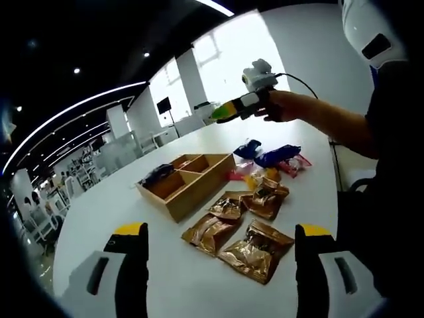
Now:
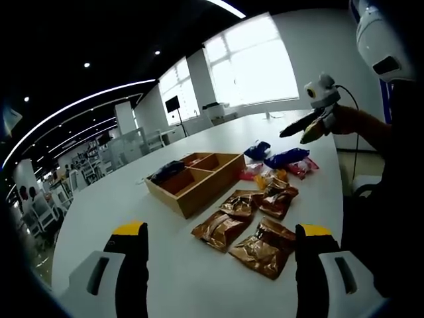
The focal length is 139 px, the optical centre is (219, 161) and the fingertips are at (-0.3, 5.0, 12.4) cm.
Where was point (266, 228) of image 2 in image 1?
[256, 231]
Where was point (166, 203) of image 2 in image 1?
[157, 207]
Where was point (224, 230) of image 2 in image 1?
[213, 234]
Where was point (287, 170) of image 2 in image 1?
[278, 168]
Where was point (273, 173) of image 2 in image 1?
[263, 173]
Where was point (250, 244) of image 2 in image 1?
[239, 248]
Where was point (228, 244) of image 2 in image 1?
[217, 248]
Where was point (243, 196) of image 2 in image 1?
[232, 198]
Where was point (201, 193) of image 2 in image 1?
[191, 195]
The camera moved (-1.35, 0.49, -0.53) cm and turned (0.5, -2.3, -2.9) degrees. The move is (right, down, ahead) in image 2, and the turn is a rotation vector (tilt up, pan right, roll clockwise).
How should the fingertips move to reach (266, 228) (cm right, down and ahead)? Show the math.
Same point in image 1: (256, 231)
Lens distortion: too large to triangulate
Estimated depth ≈ 15.6 cm
Right of the camera ≈ 6.0 cm
Down from the camera ≈ 8.6 cm
Offset = (right, down, depth) - fingertips = (6.0, 8.6, 15.6) - (-0.3, 5.0, 12.4) = (6.3, 3.6, 3.2) cm
Is that point where the fingertips would close? no
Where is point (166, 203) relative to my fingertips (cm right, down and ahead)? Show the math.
Same point in image 1: (157, 207)
Lens distortion: too large to triangulate
Estimated depth ≈ 27.9 cm
Right of the camera ≈ -11.6 cm
Down from the camera ≈ 9.2 cm
Offset = (right, down, depth) - fingertips = (-11.6, 9.2, 27.9) - (-0.3, 5.0, 12.4) = (-11.3, 4.2, 15.5) cm
Is that point where the fingertips would close? no
